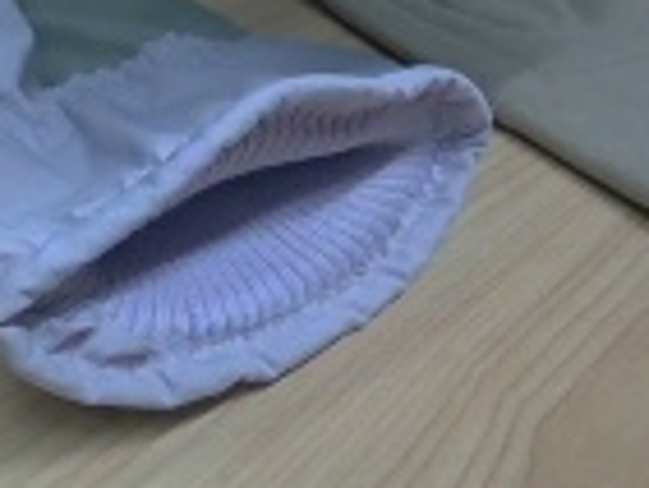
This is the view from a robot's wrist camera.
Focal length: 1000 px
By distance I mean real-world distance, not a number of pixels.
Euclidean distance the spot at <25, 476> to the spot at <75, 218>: 4.3 cm
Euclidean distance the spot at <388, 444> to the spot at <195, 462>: 3.3 cm
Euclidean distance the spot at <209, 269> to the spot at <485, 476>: 5.9 cm
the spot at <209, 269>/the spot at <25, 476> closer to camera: The spot at <25, 476>
